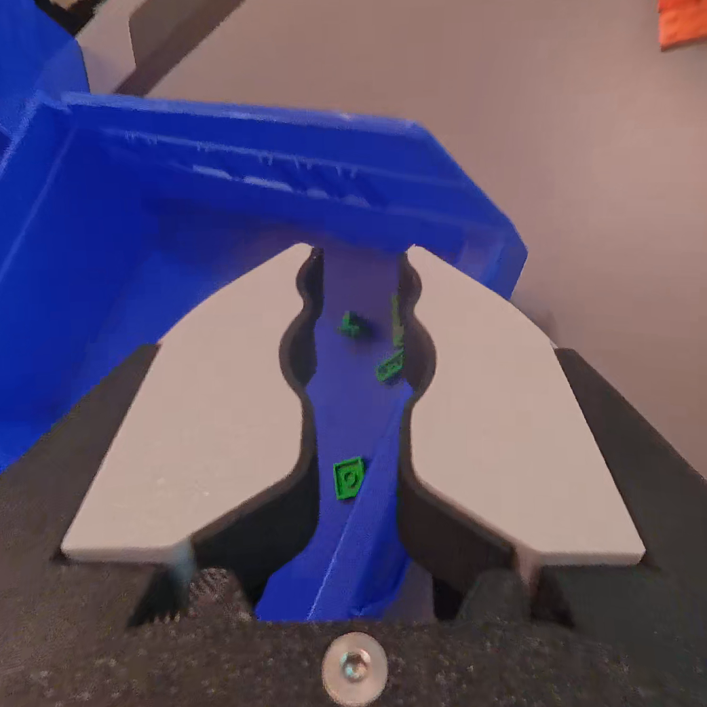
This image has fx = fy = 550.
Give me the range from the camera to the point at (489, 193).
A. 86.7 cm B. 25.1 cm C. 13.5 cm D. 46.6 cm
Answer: B
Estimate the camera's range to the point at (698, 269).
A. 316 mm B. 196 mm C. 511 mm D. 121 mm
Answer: B
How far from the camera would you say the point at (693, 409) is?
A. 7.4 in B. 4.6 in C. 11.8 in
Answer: A
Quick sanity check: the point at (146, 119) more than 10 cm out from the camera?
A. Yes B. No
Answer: A
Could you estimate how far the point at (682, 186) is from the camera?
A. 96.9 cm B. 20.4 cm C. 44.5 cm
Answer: B
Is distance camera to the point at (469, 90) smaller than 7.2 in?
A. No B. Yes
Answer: A
